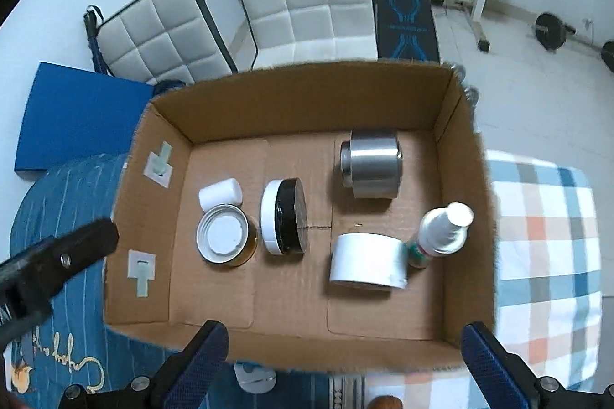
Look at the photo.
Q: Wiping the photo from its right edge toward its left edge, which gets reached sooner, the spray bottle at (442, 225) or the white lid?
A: The spray bottle
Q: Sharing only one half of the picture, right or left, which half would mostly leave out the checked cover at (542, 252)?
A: Left
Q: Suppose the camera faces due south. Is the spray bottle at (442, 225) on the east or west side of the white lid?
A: West
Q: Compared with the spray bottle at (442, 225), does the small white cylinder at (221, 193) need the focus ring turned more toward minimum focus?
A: No
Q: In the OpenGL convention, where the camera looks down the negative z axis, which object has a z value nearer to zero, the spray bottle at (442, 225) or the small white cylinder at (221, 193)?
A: The spray bottle
